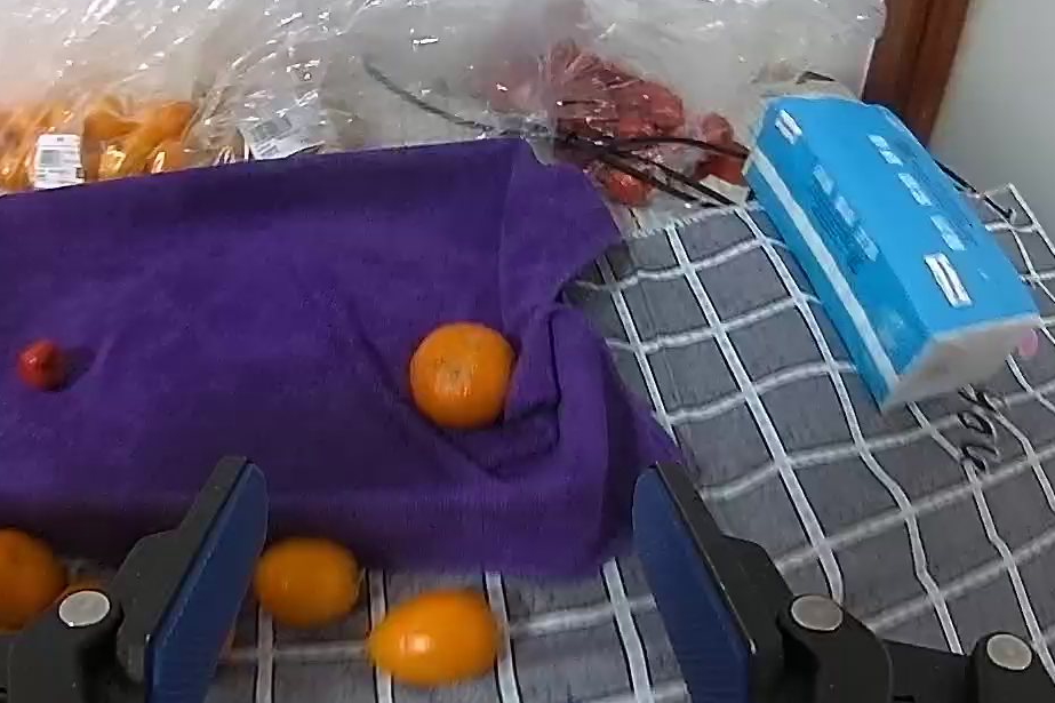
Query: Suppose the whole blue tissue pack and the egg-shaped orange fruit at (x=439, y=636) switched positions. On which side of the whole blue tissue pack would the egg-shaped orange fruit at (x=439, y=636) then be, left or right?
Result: Right
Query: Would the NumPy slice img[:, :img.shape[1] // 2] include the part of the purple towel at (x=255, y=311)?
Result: Yes
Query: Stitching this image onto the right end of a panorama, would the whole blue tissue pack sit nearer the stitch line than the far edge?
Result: No
